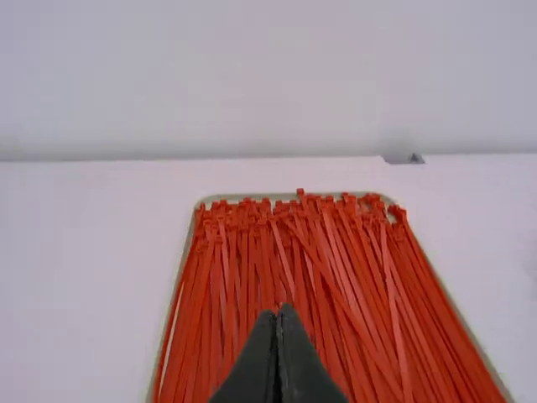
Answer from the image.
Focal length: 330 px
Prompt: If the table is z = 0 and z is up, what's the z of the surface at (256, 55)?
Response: 0.154 meters

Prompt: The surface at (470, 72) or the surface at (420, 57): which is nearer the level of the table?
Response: The surface at (470, 72)

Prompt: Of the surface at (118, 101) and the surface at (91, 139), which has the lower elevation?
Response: The surface at (91, 139)

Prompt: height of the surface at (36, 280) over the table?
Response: 0.000 meters

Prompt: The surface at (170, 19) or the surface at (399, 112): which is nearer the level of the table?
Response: The surface at (399, 112)

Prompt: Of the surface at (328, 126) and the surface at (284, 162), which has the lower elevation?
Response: The surface at (284, 162)

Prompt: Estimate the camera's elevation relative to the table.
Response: 0.259 meters

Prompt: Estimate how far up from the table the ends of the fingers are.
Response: 0.176 meters

